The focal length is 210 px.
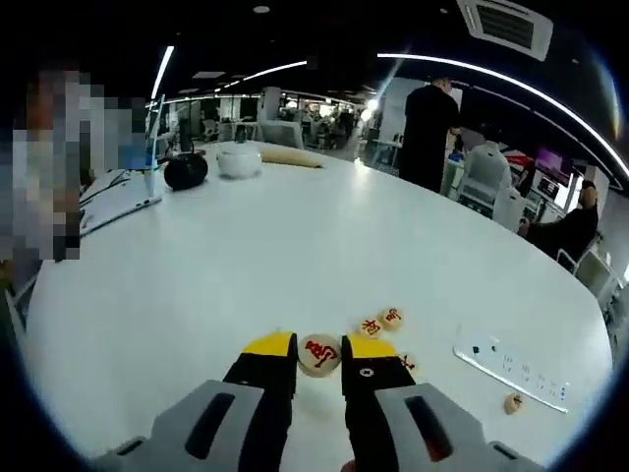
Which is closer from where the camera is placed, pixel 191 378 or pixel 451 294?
pixel 191 378

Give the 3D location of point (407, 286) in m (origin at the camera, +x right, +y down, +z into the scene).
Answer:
(0.123, 0.067, 0.263)

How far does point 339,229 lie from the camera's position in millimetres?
375

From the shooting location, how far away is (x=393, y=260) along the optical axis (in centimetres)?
31.3

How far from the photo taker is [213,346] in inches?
6.49

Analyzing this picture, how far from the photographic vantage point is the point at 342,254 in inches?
12.32

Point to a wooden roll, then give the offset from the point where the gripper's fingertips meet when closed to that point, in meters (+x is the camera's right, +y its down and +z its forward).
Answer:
(290, 156), offset (-0.127, -0.394, 0.688)

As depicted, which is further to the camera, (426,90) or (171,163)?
(426,90)

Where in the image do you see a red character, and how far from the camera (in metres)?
[319,352], 0.098 metres

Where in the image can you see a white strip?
(509, 368)

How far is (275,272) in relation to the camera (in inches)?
10.47

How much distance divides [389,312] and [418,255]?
0.16 metres

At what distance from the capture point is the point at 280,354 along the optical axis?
81 millimetres

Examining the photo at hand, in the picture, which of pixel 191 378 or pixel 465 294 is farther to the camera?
pixel 465 294

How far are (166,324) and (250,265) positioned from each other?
0.14 metres

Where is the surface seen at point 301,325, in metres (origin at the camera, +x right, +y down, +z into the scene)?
(-0.018, 0.091, 0.202)

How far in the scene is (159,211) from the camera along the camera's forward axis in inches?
14.82

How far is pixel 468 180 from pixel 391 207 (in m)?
1.99

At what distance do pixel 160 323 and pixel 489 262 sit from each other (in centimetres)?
56.4

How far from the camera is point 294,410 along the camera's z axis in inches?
4.95

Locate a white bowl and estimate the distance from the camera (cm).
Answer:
(239, 160), 56.1 cm
